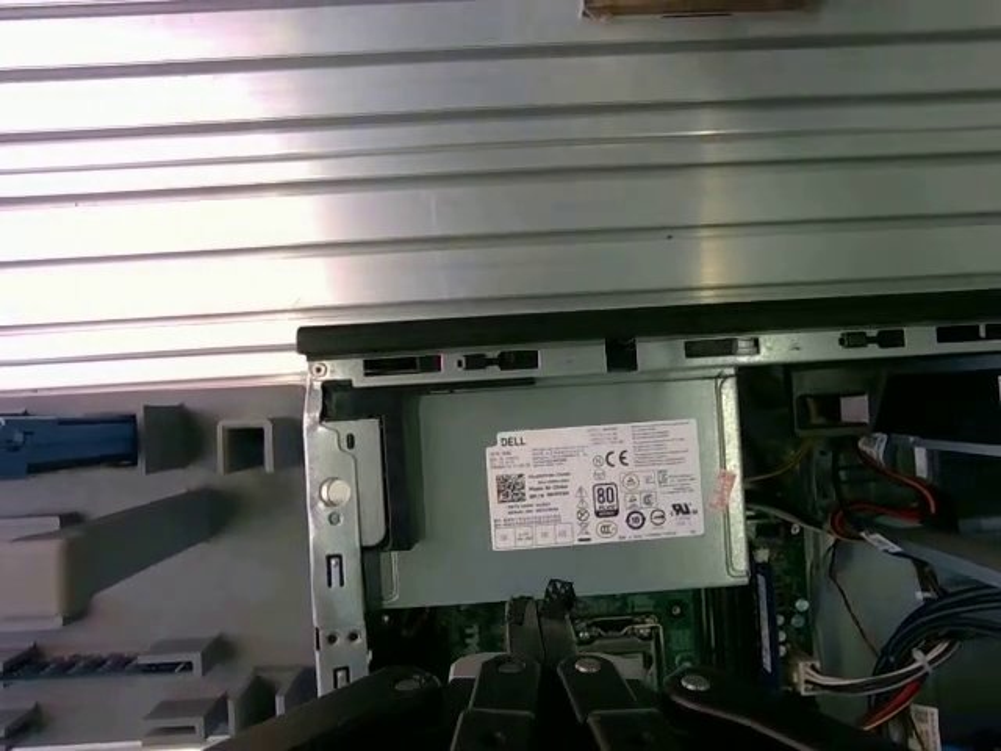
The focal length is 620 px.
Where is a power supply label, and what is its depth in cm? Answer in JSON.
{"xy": [591, 484], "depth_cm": 22.3}
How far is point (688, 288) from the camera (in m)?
0.385
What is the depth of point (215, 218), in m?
0.380
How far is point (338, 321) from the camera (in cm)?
38.0
